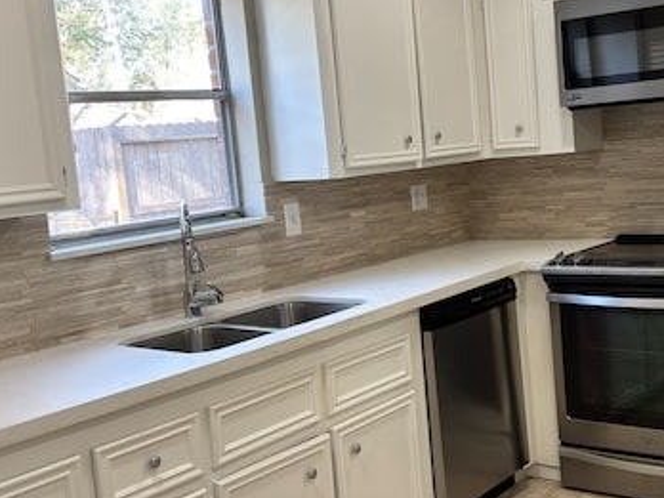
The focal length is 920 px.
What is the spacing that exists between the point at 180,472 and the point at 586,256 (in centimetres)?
189

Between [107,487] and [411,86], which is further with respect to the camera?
[411,86]

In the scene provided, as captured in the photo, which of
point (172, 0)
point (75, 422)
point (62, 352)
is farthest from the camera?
point (172, 0)

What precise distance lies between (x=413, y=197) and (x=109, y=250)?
1.63 meters

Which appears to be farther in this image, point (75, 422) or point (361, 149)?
point (361, 149)

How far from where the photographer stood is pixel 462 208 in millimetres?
4476

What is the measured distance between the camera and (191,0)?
3.36m

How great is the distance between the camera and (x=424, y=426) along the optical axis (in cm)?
315

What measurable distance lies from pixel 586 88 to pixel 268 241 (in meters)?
1.42

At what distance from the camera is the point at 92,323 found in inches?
114

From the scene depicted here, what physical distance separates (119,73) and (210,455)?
1.35 m

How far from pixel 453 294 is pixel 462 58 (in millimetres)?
1219

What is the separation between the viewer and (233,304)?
3235 millimetres

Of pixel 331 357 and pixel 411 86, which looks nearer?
pixel 331 357

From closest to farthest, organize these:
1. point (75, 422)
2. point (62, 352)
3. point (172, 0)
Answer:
point (75, 422) → point (62, 352) → point (172, 0)

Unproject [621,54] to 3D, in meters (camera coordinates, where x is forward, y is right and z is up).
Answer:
(3.53, 1.13, 0.76)

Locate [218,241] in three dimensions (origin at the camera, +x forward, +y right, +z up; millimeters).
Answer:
(3306, -395, 26)

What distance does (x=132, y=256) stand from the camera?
3.01m

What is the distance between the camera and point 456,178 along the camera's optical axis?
4.45 m

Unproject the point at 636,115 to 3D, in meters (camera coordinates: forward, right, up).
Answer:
(3.89, 1.32, 0.58)

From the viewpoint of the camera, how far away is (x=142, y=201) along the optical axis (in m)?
3.16

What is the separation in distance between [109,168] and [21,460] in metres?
1.25

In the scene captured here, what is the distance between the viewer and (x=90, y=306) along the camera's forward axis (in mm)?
2890
